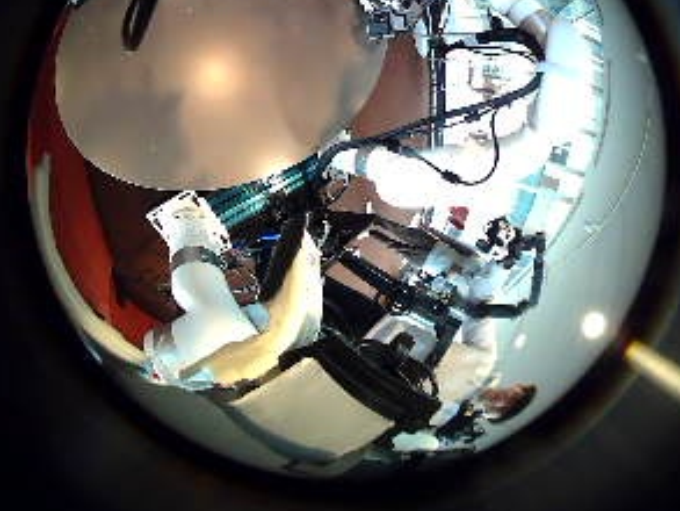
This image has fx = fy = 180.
Of the point at 402,70 and the point at 221,231, the one with the larger depth is the point at 402,70.
Of the point at 337,49 and the point at 300,45, the one with the larger depth is the point at 337,49.
Of the point at 284,101 and the point at 207,84, the one with the larger depth is the point at 284,101.
The point at 284,40 is at a depth of 13.8 centimetres.
